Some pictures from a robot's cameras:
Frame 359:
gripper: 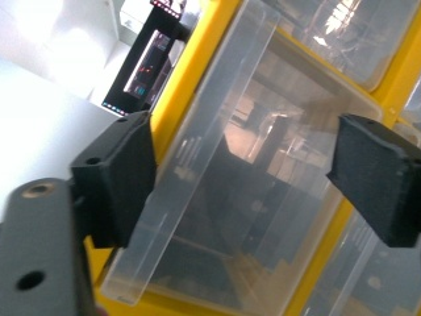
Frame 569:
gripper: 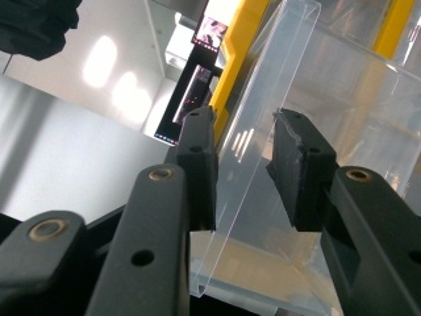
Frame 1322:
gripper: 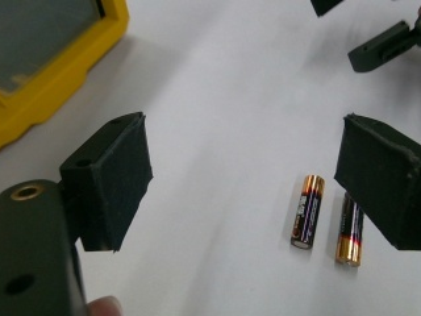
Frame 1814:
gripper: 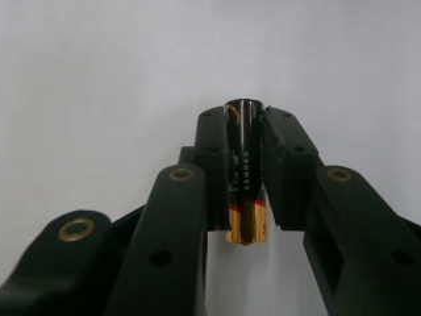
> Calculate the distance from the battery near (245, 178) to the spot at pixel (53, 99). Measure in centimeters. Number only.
9.2
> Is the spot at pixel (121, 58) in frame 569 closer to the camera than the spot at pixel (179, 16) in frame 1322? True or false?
False
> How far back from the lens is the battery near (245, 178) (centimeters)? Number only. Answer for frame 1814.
10.2
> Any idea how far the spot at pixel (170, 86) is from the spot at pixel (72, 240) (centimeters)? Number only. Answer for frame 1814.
8.5
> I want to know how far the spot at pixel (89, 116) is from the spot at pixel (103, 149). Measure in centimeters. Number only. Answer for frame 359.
144.3
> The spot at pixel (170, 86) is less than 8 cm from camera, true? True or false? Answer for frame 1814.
False
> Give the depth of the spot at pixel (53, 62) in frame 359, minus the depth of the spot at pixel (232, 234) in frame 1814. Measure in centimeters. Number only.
263.0
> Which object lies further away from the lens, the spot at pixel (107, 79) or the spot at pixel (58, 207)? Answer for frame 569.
spot at pixel (107, 79)
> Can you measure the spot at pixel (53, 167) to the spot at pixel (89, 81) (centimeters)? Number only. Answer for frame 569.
158.7
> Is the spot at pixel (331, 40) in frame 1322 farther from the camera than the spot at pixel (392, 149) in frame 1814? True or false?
True
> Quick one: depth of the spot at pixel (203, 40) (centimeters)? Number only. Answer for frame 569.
159.7
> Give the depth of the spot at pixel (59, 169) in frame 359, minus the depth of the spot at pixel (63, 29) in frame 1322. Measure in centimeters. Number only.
112.5
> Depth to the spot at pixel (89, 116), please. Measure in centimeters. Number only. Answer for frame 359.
139.7
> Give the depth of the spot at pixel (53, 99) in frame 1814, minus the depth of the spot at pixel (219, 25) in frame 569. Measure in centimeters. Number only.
-145.6
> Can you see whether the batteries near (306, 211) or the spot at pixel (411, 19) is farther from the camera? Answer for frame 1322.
spot at pixel (411, 19)
